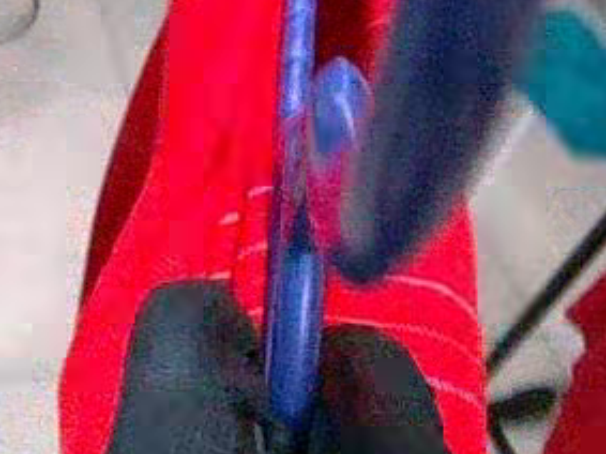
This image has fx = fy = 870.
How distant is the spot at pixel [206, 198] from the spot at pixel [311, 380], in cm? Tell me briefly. Straight line: 4.5 cm.
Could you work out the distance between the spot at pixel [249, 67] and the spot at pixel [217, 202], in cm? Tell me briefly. 1.9 cm
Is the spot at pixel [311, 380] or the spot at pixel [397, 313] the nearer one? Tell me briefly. Should be the spot at pixel [311, 380].
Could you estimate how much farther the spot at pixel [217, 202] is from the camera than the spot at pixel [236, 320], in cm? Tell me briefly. By about 3.8 cm.
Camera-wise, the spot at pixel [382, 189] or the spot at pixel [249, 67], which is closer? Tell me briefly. Closer: the spot at pixel [382, 189]
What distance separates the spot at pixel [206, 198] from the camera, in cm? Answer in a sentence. Its depth is about 12.0 cm.
